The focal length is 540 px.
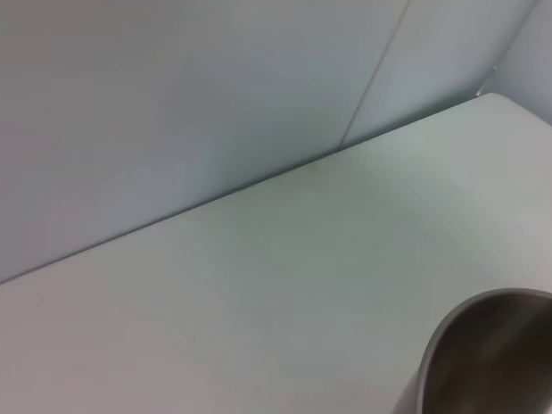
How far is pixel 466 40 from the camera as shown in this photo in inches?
25.57

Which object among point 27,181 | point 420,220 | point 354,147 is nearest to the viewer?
point 27,181

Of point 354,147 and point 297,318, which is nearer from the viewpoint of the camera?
point 297,318

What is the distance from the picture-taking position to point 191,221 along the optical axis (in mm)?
427

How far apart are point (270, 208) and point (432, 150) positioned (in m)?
0.251

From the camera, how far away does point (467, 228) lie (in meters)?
0.532

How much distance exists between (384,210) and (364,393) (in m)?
0.202

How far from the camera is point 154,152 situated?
0.362m

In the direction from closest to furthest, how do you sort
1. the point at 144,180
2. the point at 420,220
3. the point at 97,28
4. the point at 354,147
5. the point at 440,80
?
the point at 97,28 < the point at 144,180 < the point at 420,220 < the point at 354,147 < the point at 440,80

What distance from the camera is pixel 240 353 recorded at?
35.3 cm

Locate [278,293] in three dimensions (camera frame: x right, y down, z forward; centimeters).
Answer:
(0.2, 6.4, 40.1)

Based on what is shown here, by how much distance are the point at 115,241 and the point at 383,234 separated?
0.233 meters

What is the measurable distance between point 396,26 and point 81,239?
1.068 ft

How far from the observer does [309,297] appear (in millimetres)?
407

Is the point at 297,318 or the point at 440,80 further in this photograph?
the point at 440,80

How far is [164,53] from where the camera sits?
1.020ft

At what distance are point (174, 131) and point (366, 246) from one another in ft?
0.650

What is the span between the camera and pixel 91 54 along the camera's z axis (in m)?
0.277

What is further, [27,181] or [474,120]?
[474,120]

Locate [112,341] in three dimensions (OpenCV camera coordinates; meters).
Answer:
(-0.100, 0.082, 0.334)

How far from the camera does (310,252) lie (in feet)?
1.450

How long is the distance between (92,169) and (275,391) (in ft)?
0.582

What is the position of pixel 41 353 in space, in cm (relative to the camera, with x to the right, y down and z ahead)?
(-13.5, 8.5, 31.5)
